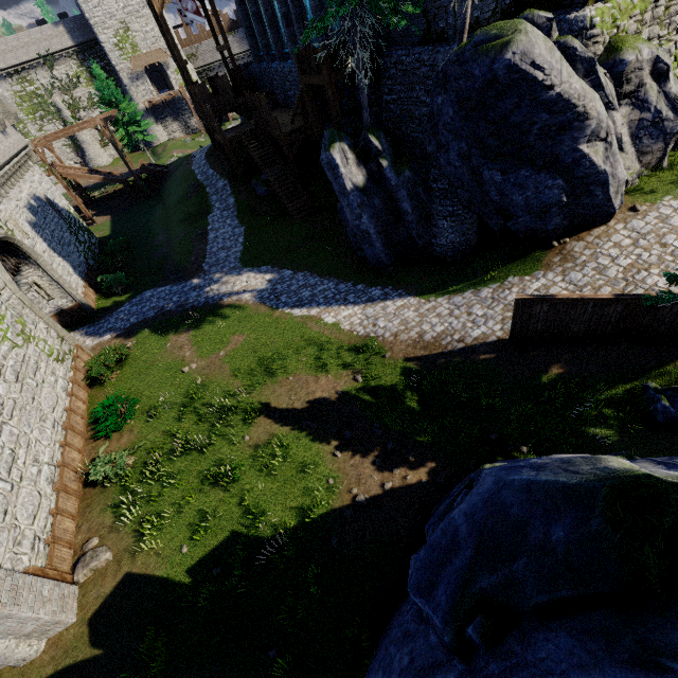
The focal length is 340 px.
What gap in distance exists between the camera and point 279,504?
1059cm

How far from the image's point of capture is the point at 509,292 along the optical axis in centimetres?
1282

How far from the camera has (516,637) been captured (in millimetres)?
4262

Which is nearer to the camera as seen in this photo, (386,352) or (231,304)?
(386,352)

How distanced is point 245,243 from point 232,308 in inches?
271

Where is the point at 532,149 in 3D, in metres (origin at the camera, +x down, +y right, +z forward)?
(-6.12, 6.26, 10.98)

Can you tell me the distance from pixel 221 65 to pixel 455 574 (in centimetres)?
7156

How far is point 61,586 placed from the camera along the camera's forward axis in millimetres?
9875

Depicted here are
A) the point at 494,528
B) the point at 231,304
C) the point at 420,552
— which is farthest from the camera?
the point at 231,304

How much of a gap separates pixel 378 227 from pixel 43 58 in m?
60.8

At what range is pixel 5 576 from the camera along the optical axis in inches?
339

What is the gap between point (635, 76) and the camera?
11477 millimetres

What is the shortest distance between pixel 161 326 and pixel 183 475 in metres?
10.4

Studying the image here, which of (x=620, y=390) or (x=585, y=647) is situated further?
(x=620, y=390)

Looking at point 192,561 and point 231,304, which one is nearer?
point 192,561

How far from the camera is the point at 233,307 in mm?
19078

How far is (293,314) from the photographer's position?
17.4m

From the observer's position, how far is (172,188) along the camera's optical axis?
34219mm

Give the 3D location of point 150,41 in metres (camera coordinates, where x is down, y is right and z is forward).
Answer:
(-42.40, -26.83, 48.38)

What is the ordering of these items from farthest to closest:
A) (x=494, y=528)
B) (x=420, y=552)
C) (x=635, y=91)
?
(x=635, y=91) → (x=420, y=552) → (x=494, y=528)

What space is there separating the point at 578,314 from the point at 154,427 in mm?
16185

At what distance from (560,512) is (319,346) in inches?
459

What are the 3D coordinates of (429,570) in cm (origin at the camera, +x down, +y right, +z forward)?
(450, 176, 660)
